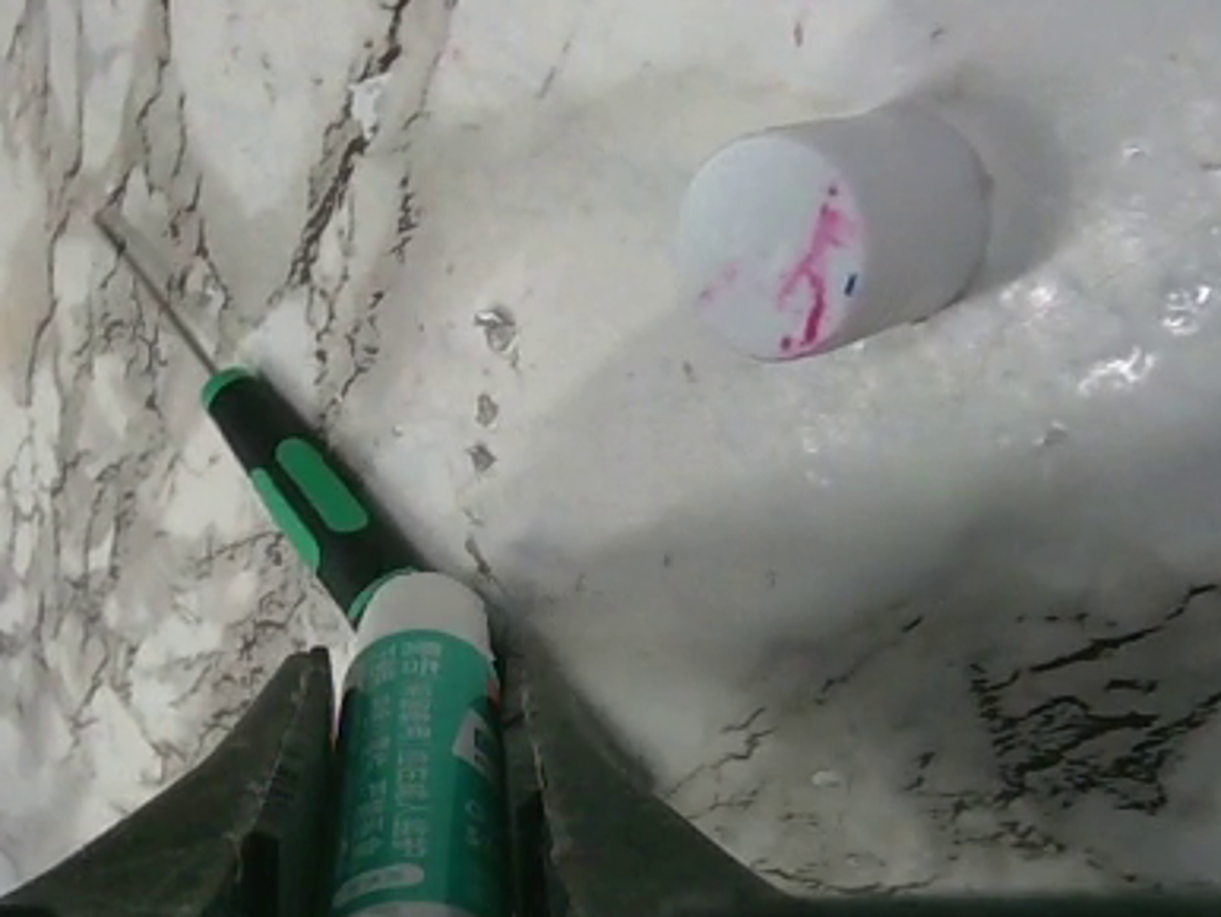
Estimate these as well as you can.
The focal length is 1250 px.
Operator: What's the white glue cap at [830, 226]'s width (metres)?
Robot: 0.018m.
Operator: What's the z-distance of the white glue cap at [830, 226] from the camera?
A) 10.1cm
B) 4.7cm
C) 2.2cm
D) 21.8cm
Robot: A
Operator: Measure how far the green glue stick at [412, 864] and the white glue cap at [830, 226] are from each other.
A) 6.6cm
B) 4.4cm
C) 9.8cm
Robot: A
